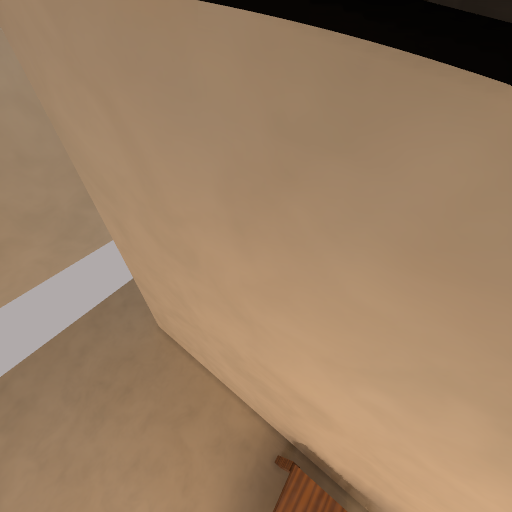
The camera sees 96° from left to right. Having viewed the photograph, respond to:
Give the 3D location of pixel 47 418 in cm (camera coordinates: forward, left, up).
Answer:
(192.5, 176.2, -137.4)

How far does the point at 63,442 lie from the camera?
1.854m

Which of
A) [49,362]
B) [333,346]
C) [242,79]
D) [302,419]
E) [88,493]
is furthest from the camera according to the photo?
[49,362]

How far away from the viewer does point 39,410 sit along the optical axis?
194.8cm

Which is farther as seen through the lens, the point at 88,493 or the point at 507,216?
the point at 88,493

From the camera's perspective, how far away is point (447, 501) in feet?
2.707

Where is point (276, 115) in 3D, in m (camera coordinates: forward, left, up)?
(0.336, -0.030, 0.207)

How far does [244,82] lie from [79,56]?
46.8cm

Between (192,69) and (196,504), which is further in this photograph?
(196,504)

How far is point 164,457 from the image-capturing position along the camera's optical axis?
1.890 metres

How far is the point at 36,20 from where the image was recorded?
52.8 centimetres

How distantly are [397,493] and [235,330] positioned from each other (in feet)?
3.748

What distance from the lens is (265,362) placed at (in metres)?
1.080

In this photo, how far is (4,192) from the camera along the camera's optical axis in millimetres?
1905

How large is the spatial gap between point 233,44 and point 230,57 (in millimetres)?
15

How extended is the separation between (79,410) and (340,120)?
2812 mm

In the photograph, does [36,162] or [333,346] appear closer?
[333,346]

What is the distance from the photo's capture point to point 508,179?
236 millimetres

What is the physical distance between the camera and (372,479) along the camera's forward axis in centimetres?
122.9

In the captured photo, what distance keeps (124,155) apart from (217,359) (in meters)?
1.501

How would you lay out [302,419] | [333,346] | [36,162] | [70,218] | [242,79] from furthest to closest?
[70,218] → [36,162] → [302,419] → [333,346] → [242,79]

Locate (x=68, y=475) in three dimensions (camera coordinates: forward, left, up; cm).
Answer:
(175.0, 144.1, -168.6)

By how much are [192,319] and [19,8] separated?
131.9cm
